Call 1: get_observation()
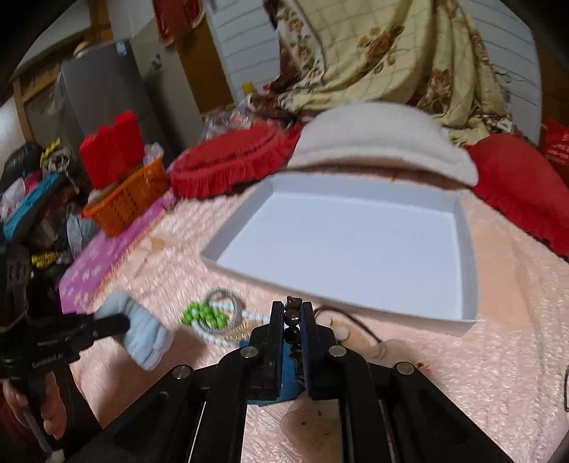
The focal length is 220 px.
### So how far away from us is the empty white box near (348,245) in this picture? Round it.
27 centimetres

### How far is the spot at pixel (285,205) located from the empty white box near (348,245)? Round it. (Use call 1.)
15 centimetres

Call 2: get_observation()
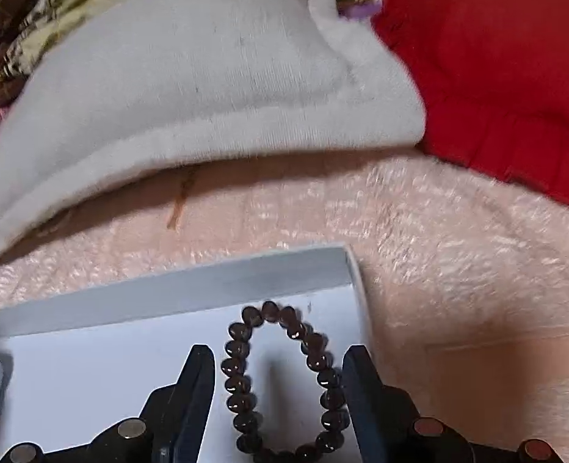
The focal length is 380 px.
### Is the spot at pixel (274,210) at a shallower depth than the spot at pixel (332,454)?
no

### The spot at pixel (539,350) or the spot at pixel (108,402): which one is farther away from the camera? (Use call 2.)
the spot at pixel (108,402)

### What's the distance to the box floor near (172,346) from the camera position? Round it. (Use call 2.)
19 centimetres

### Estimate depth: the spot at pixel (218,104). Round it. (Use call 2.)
20 centimetres

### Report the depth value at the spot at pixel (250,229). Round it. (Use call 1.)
35 centimetres

